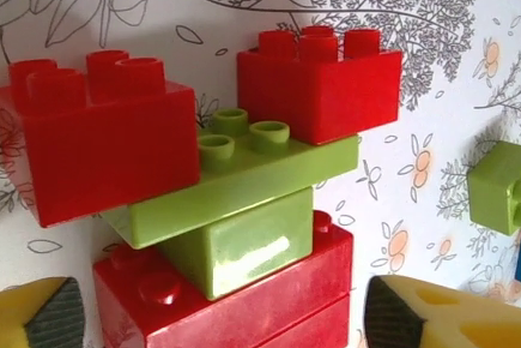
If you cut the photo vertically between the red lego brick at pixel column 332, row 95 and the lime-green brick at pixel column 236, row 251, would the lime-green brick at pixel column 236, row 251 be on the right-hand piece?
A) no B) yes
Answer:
A
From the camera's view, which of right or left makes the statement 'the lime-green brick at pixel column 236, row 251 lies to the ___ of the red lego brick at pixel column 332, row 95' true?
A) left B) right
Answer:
A
